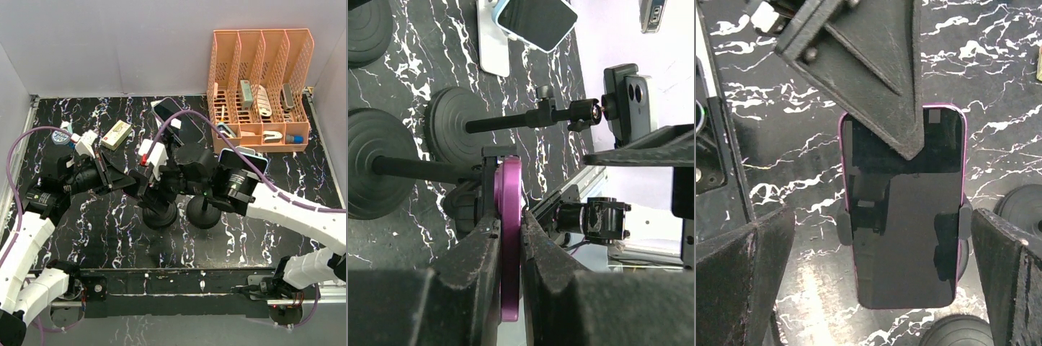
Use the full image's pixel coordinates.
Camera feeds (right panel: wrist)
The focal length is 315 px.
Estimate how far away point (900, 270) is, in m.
0.200
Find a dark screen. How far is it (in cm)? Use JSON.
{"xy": [902, 217], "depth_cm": 18.6}
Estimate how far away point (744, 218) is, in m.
0.387
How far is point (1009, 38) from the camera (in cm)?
47.5
